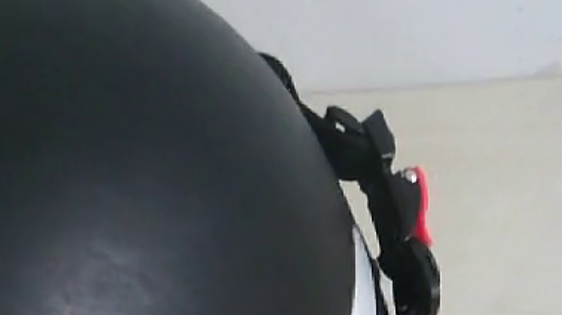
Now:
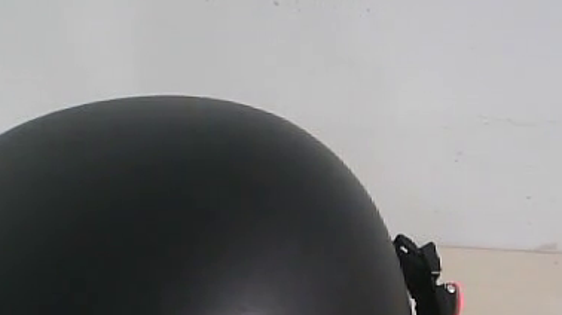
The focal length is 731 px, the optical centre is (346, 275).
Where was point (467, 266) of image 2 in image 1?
[454, 107]
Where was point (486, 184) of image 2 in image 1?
[466, 2]
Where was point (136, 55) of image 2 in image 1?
out of view
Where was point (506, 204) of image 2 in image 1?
[492, 24]
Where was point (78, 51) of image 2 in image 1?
out of view
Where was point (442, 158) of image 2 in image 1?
out of view
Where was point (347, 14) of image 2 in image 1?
out of view
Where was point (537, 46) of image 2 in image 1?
out of view
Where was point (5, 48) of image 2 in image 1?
out of view
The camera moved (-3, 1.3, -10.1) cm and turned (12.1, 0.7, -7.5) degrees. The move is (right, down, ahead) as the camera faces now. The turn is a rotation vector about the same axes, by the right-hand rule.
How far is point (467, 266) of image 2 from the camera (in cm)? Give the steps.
Match in image 1: (454, 107)
Lens distortion: small
Corrected for the turn = (454, 107) rotated by (-12.1, -0.7, 7.5) degrees = (453, 278)
Parallax in x = 453 - 467 = -14 px
Pixels from centre = 453 - 346 = 107 px
Depth = (focal length · move right - pixels from centre · move ahead) / parallax = (731 · (-3) - 107 · (-10.1)) / (-14) = (-2193 - (-1080.7)) / (-14) = -1112.3 / (-14) = 79.5 cm
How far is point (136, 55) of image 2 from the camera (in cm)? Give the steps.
Match in image 1: out of view, so can't triangulate
Depth by eye ≈ 79.1 cm
